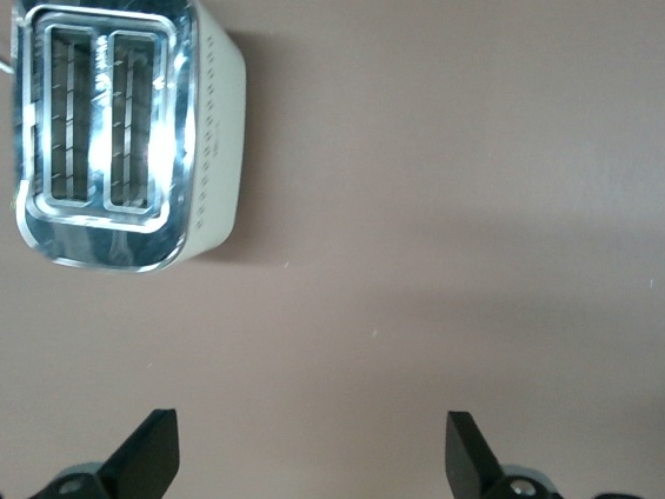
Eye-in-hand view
Estimate the distance from the camera to the spot at pixel (98, 175). [inches]
=> 15.6 inches
From this vantage point, how far off is the toaster at (125, 126) (inches)?
=> 16.0 inches
What's the depth of the spot at pixel (425, 318) in this frame (inches)?
=> 22.2 inches
What distance is the spot at pixel (304, 421) from the camera at (inches)?
=> 23.2 inches
Which is nearer to us in this shot, the spot at pixel (35, 410) or the spot at pixel (639, 151)?
=> The spot at pixel (639, 151)
